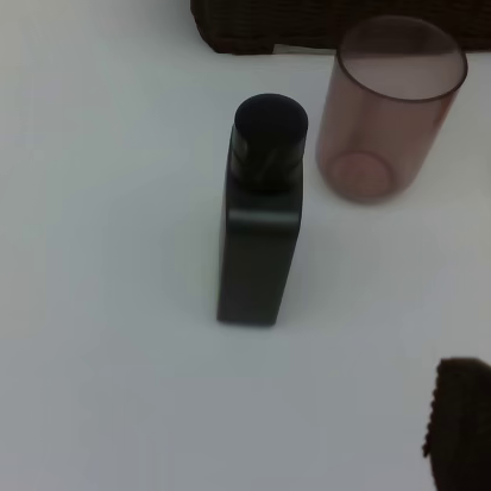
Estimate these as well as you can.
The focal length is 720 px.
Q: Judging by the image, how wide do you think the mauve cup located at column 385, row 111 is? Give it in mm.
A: 62
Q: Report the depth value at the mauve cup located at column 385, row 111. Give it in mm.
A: 366
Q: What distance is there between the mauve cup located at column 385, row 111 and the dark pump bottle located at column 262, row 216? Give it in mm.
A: 101
